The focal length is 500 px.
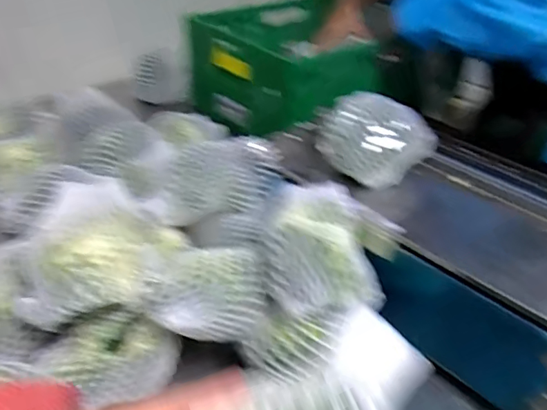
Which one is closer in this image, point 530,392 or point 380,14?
point 530,392

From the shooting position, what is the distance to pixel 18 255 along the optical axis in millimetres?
580

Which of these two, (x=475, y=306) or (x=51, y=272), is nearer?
(x=51, y=272)

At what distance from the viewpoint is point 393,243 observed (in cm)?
61.7

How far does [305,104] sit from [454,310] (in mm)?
597

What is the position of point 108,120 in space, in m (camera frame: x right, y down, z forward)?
(-0.305, -0.157, 0.932)

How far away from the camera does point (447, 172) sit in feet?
2.295

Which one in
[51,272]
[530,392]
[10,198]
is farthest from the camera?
[10,198]

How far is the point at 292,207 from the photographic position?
0.656 metres

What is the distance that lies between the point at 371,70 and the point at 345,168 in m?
0.480

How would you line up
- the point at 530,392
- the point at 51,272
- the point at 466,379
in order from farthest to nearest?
the point at 466,379 → the point at 530,392 → the point at 51,272

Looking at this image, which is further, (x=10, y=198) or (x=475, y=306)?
(x=10, y=198)

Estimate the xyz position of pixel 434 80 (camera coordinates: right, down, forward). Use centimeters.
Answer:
(36.9, -28.7, 115.7)

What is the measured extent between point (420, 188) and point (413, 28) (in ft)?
1.331

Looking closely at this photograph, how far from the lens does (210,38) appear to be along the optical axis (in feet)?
3.590

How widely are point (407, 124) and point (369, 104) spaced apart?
0.058 m

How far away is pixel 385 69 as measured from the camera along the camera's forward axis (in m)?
1.083

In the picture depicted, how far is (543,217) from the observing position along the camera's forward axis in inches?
25.20

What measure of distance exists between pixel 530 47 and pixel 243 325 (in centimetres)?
73.2

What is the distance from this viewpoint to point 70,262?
1.743 feet

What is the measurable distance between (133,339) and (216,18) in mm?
852

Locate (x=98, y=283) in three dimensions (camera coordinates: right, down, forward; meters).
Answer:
(-0.178, 0.079, 0.510)

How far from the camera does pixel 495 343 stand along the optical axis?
1.906ft
